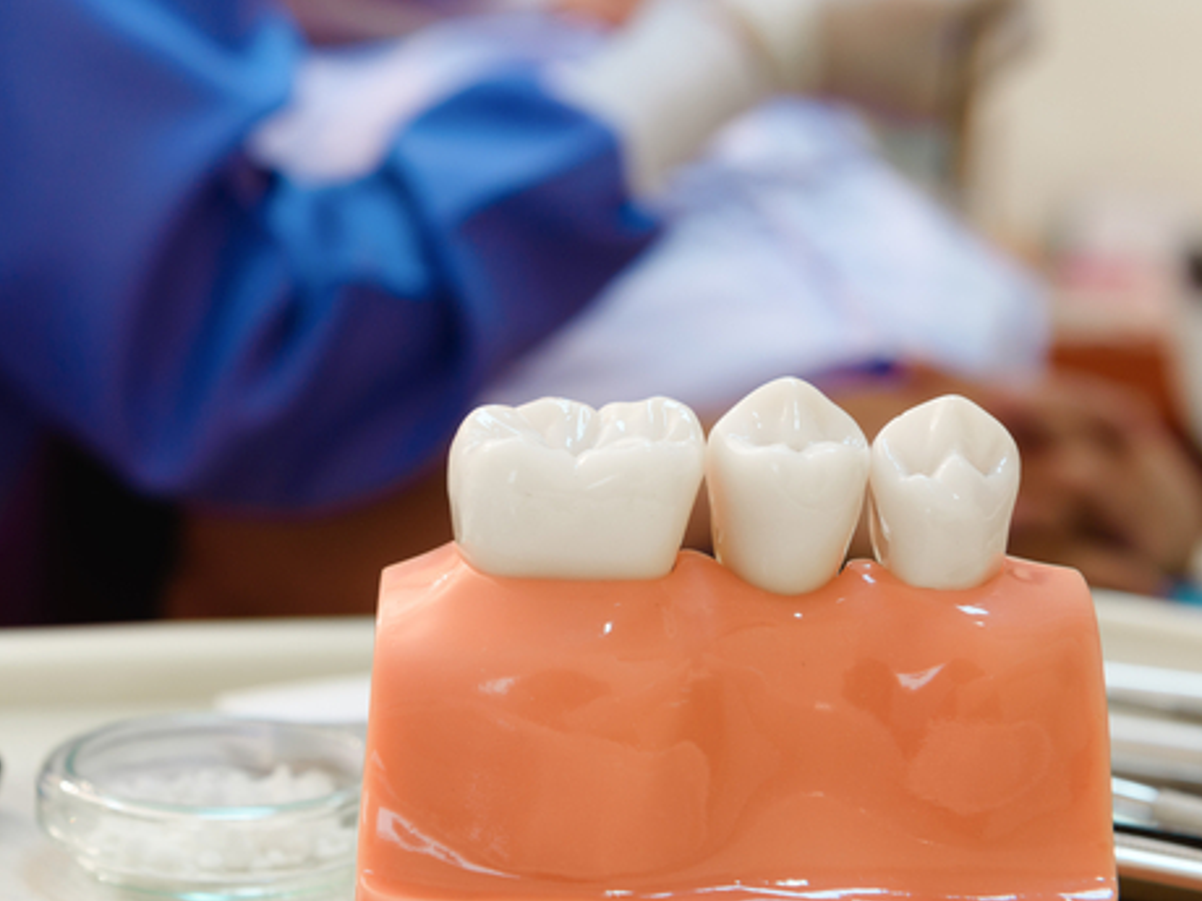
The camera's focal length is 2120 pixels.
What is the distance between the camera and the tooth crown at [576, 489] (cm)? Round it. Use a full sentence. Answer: The distance from the camera to the tooth crown at [576, 489] is 33 centimeters.
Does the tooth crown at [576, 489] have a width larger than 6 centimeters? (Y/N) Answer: N.
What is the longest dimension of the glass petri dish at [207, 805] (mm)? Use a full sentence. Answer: The estimate for the length of the glass petri dish at [207, 805] is 62 millimeters.
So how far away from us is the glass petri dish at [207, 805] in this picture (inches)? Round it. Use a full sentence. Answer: The glass petri dish at [207, 805] is at a depth of 16 inches.
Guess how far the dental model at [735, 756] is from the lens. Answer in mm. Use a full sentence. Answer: The z-distance from the camera to the dental model at [735, 756] is 341 millimeters.
